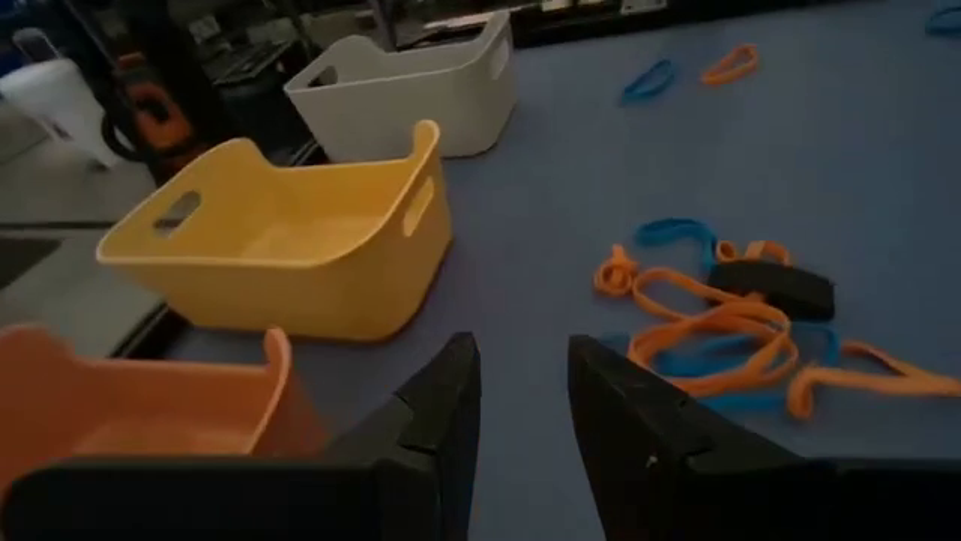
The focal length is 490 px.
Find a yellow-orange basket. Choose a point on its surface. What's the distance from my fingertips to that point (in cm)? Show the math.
Where the fingertips would meet: at (529, 360), depth ≈ 11.0 cm
Yellow-orange basket: at (287, 232), depth ≈ 40.5 cm
Ahead = object depth - fingertip depth = 40.5 - 11.0 = 29.5 cm
Right of the fingertips ≈ -17.4 cm
Down from the fingertips ≈ -5.5 cm
Total distance = √(ahead² + right² + down²) = √(29.5² + (-17.4)² + (-5.5)²) = 34.7 cm
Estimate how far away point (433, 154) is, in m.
0.29
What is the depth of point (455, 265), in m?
0.33
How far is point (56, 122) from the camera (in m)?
2.74
